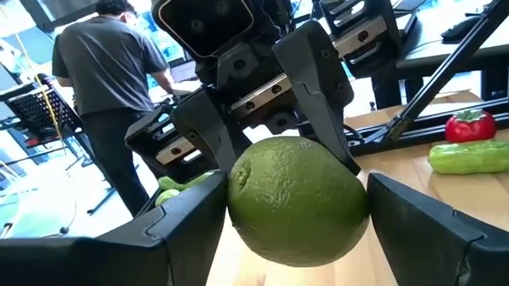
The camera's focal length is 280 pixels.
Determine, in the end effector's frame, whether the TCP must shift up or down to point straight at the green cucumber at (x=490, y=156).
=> down
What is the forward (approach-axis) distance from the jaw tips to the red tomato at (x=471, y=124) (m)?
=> 0.305
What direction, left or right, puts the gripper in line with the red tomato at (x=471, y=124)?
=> right
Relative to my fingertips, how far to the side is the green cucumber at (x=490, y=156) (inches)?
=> right by 11.4
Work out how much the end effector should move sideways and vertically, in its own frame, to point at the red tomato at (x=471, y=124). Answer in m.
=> right by 0.290, down by 0.072
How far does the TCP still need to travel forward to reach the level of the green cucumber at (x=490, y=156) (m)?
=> 0.255
